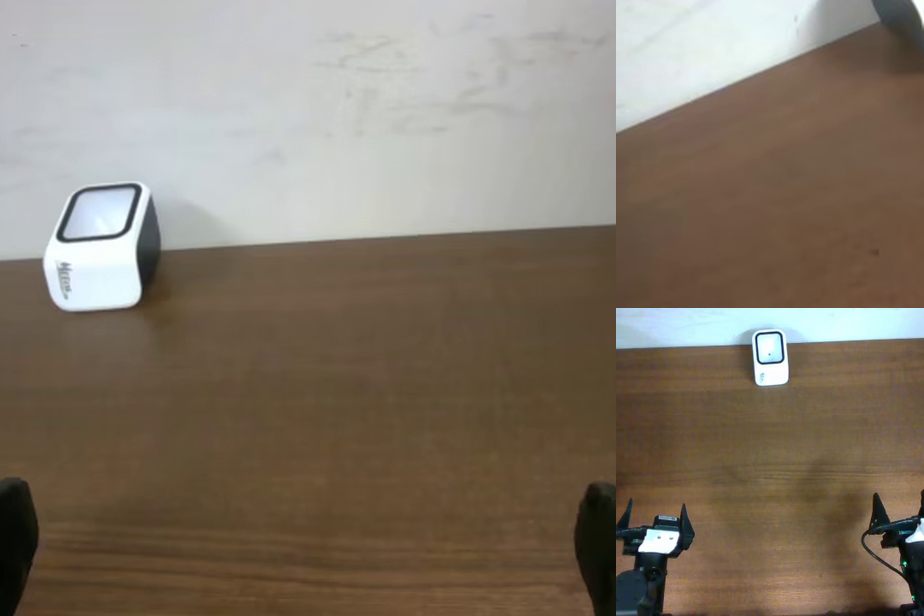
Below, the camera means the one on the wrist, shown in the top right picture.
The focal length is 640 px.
greater camera distance (the spot at pixel x=868, y=197, the spot at pixel x=787, y=116): The spot at pixel x=787, y=116.
the spot at pixel x=919, y=136 vs the spot at pixel x=903, y=54 nearer camera: The spot at pixel x=919, y=136.
the spot at pixel x=760, y=212 depth from viewpoint: 44 cm.
the spot at pixel x=711, y=154 z distance from camera: 53 cm.
depth to the spot at pixel x=879, y=171: 44 cm.
direct distance the spot at pixel x=711, y=154–the spot at pixel x=919, y=136: 16 cm.
